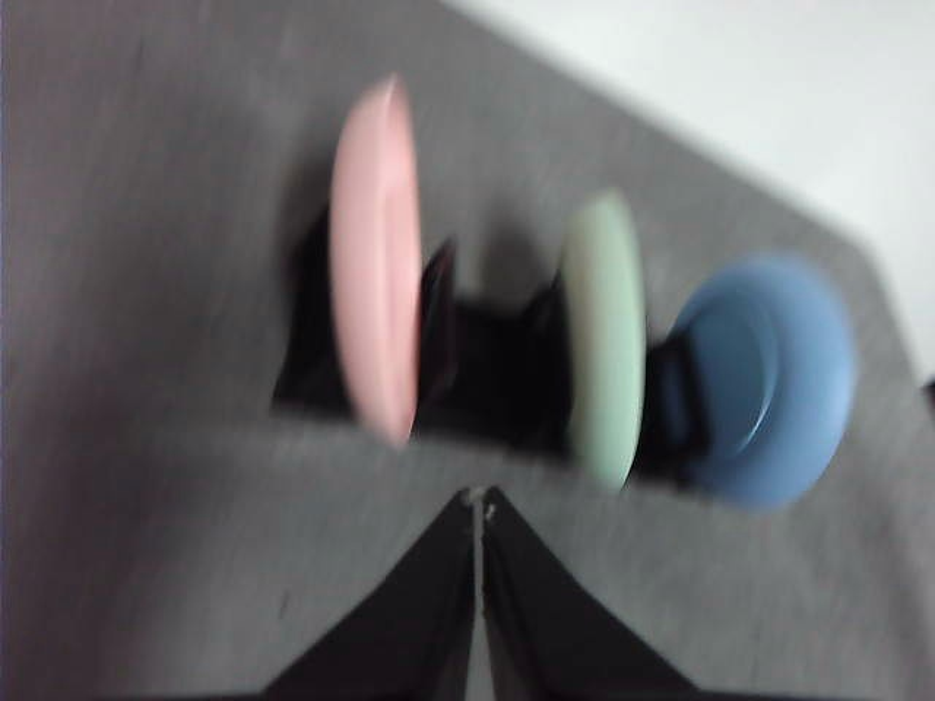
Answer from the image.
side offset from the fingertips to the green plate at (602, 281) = right: 0.068 metres
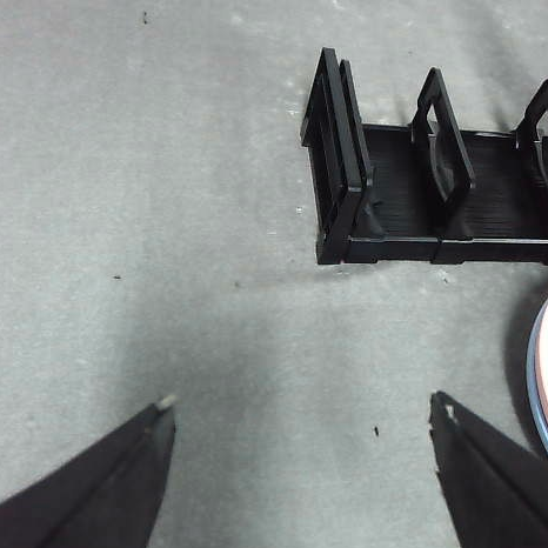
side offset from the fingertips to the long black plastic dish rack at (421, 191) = right: 0.087 metres
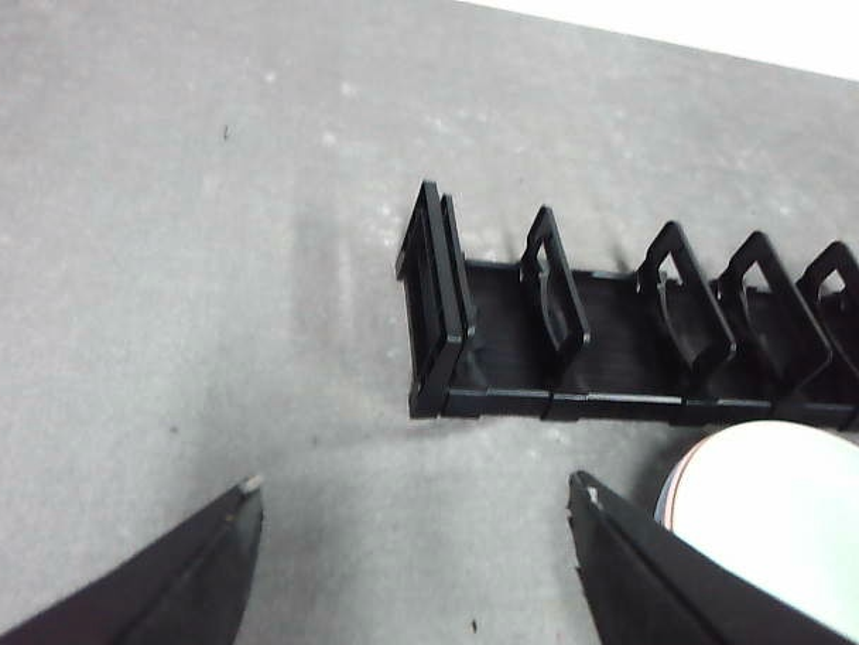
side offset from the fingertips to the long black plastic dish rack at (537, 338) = right: 0.077 metres
